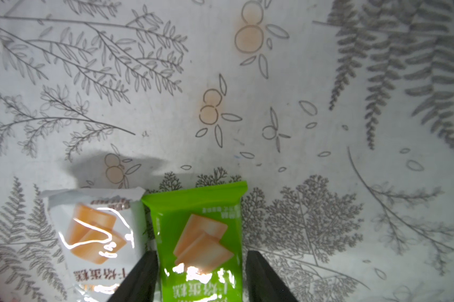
Would sliding the white packet at (98, 218) rightward in the image start closing the horizontal gap to the green packet at (196, 217)? -> Yes.
If the camera were centred on the green packet at (196, 217) and should pan to centre the white packet at (98, 218), which pan direction would be an error, left or right? -> Right.
